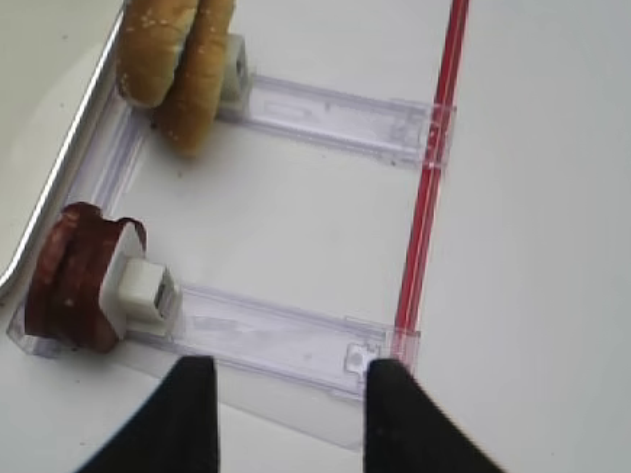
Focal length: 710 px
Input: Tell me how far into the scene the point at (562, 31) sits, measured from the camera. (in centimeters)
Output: 42.8
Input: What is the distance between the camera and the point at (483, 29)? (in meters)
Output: 0.425
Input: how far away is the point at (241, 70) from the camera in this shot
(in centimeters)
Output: 38.2
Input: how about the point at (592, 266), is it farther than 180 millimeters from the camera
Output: Yes
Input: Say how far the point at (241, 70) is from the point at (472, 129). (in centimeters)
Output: 13.2
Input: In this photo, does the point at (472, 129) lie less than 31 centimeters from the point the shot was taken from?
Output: No
